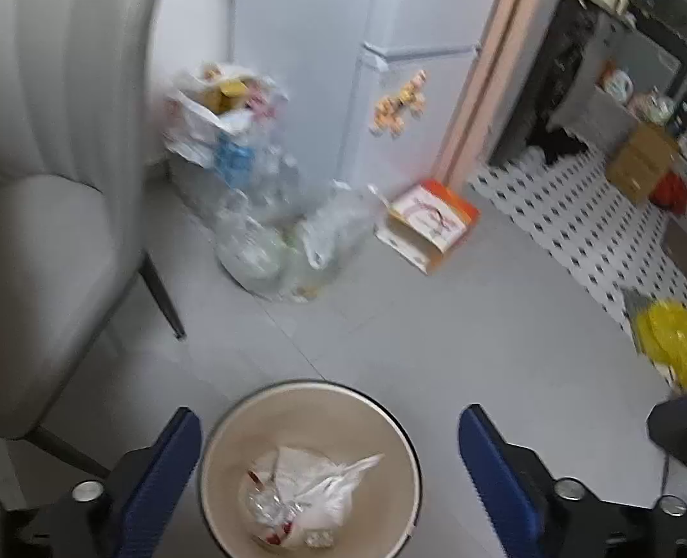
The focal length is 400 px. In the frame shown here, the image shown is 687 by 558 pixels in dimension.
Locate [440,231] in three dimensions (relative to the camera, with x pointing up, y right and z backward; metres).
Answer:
(0.136, 0.272, -1.092)

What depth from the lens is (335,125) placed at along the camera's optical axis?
0.883 meters

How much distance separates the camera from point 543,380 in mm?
996

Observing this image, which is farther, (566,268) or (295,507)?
(566,268)

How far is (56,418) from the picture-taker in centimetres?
68.4

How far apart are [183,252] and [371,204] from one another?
1.736 ft

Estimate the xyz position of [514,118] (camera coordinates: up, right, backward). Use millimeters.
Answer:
(651, 687, -1395)

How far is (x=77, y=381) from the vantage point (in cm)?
74.7

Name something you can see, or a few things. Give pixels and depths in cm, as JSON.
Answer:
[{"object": "crumpled white tissue", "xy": [320, 484], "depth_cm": 54.7}, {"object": "grey chair", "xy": [32, 255], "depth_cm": 44.7}, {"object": "round beige trash bin", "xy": [395, 516], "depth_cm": 41.0}]

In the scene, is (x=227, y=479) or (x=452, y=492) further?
(x=452, y=492)

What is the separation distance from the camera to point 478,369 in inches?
38.57

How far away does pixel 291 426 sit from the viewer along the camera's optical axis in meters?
0.525

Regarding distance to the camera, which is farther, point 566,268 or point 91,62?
point 566,268

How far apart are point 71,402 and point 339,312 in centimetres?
70.2

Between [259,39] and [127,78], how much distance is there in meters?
0.684

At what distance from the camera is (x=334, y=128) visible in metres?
0.888

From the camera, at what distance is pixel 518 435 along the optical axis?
0.882 meters

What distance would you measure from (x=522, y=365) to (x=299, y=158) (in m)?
0.837
